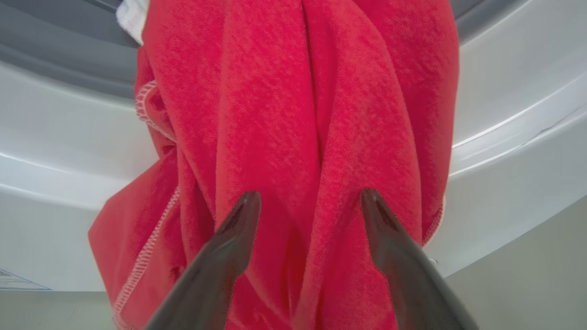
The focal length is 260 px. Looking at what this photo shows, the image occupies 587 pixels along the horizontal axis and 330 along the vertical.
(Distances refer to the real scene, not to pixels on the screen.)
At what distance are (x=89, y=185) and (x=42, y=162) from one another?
3.2 cm

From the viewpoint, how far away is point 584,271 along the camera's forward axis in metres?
0.433

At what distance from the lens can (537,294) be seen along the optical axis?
40.2 cm

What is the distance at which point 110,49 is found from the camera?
19.1cm

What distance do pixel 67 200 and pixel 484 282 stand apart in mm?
583

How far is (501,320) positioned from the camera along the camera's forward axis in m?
0.371

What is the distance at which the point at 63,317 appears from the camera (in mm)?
343

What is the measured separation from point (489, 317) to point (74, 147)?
571 mm

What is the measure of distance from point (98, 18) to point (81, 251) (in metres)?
0.214

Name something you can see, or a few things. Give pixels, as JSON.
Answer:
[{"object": "grey rubber ring", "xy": [27, 36]}, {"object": "red fabric", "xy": [300, 104]}]

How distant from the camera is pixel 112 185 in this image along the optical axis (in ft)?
0.662

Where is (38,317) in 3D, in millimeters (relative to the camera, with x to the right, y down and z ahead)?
(-350, 209, 340)

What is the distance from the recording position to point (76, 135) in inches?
6.96

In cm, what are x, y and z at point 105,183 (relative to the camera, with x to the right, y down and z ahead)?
(-14.4, 1.4, 20.0)

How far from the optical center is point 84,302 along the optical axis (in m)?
0.358
